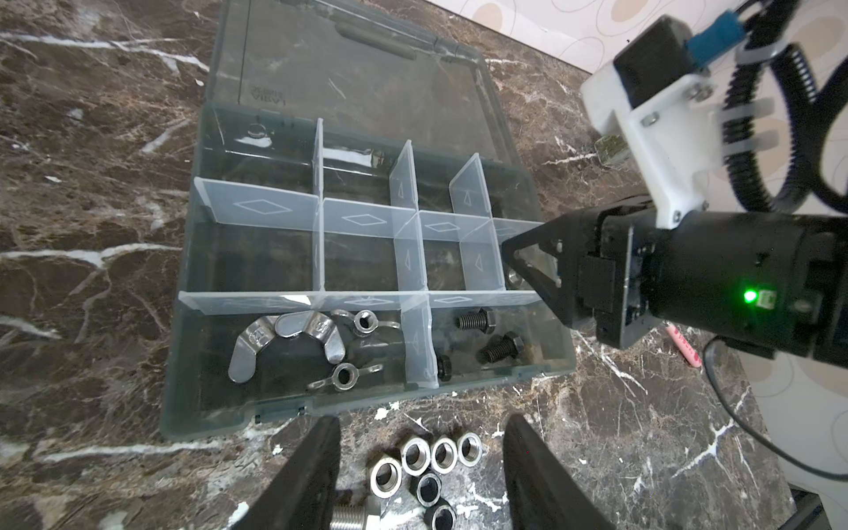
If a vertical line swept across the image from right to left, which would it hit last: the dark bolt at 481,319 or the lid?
The lid

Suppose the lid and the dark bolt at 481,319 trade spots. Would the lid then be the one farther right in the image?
Yes

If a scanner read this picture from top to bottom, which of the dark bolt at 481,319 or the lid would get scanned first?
The lid

